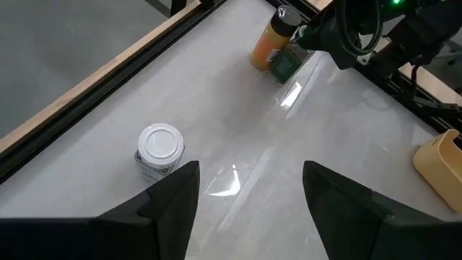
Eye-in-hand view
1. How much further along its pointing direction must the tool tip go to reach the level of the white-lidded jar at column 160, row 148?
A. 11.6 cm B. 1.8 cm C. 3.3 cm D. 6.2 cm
A
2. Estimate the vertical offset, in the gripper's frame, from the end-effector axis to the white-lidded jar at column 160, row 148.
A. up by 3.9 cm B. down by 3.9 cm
B
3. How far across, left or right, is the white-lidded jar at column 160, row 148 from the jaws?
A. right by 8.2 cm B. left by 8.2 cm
B
